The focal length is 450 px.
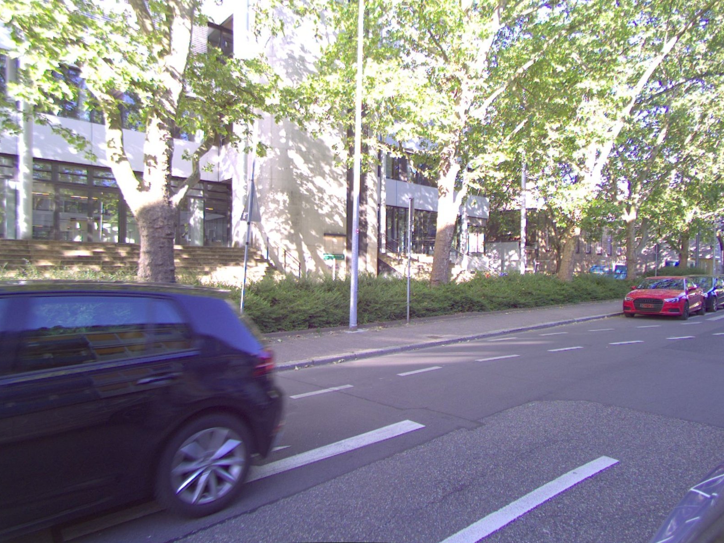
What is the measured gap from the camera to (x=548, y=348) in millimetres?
8888

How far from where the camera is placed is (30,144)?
13.6 m

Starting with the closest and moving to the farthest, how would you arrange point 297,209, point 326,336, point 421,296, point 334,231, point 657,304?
point 326,336 → point 421,296 → point 657,304 → point 297,209 → point 334,231

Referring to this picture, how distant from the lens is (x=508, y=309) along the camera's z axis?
1542 centimetres

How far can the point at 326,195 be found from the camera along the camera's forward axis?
66.5ft

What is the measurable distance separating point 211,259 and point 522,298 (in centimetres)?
1136

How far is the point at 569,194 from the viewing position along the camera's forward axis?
59.0ft

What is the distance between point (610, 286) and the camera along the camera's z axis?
22.3 meters

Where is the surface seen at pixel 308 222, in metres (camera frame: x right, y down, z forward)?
(-2.37, -2.07, 19.61)

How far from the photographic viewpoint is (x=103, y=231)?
2160cm

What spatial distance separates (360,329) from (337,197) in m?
11.2

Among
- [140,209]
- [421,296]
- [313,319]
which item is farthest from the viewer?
[421,296]

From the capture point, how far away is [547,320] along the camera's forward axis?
1342 centimetres

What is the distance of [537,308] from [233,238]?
519 inches

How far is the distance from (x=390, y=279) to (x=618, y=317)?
25.9 ft

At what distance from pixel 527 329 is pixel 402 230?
69.0ft

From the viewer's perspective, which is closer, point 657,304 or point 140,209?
point 140,209

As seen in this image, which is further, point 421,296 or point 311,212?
point 311,212

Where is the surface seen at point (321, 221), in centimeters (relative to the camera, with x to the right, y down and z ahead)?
(-182, -215, 2008)

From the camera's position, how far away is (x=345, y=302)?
11237mm

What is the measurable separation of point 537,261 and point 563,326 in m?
38.0

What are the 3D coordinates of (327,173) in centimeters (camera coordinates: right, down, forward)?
(-158, -429, 2026)

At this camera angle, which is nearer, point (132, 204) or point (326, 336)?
point (132, 204)
